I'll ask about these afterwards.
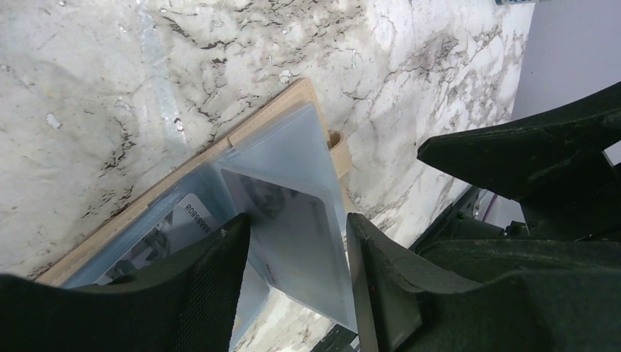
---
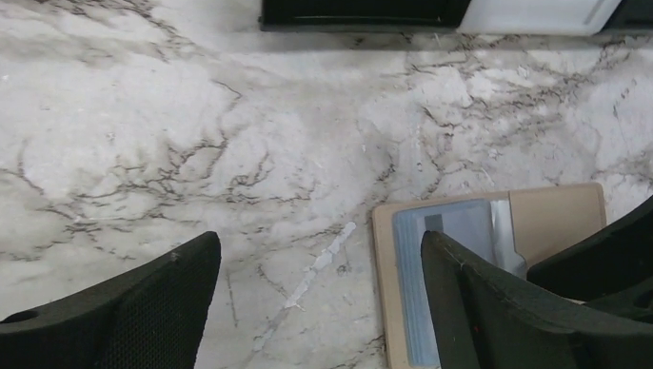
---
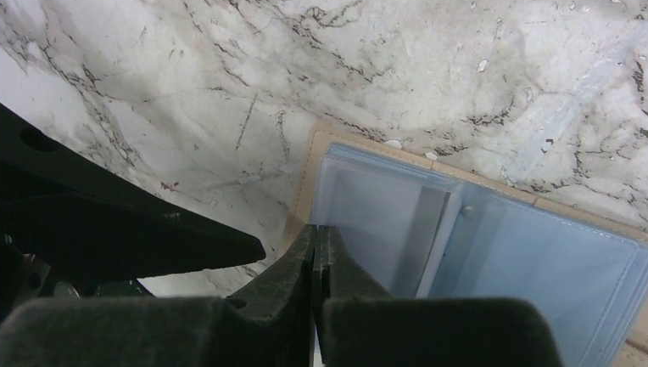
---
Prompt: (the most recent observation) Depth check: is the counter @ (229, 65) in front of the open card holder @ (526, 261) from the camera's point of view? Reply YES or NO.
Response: NO

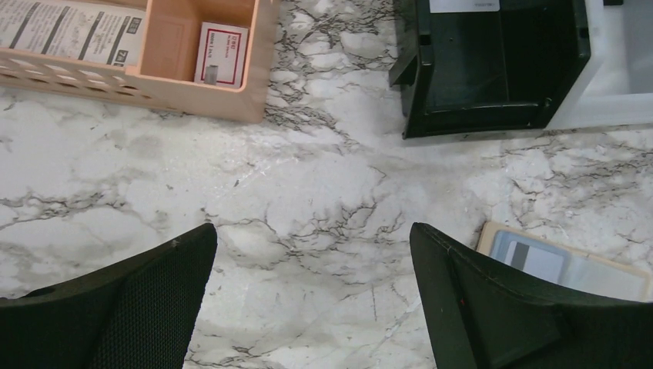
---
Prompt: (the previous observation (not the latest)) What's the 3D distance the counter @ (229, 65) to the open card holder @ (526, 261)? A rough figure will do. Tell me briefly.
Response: Around 7 inches.

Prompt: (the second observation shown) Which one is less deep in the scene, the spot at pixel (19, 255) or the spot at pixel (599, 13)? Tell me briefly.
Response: I'd say the spot at pixel (19, 255).

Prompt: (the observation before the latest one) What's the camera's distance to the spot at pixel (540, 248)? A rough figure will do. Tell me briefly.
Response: The depth is 6 inches.

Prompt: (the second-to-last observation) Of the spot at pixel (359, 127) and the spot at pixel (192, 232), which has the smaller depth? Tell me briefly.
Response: The closer one is the spot at pixel (192, 232).

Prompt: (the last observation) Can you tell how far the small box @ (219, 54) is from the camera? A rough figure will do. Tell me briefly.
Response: 11 inches or so.

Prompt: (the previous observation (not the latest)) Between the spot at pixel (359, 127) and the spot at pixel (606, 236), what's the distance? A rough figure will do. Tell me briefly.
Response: The distance is about 4 inches.

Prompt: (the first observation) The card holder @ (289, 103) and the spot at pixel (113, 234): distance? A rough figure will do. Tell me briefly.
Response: 4 inches

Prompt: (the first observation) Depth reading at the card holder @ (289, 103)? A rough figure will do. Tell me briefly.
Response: Maybe 7 inches.

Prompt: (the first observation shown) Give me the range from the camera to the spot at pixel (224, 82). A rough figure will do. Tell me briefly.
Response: I'd say 5 inches.

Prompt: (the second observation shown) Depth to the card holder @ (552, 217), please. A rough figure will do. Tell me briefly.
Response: Roughly 11 inches.

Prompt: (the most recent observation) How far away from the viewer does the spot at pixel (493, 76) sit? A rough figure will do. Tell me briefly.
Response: Depth: 12 inches.

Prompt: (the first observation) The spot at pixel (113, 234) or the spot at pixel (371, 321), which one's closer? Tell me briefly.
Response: Should be the spot at pixel (371, 321).

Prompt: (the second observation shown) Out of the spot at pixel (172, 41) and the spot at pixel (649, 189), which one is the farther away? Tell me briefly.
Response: I think the spot at pixel (649, 189).

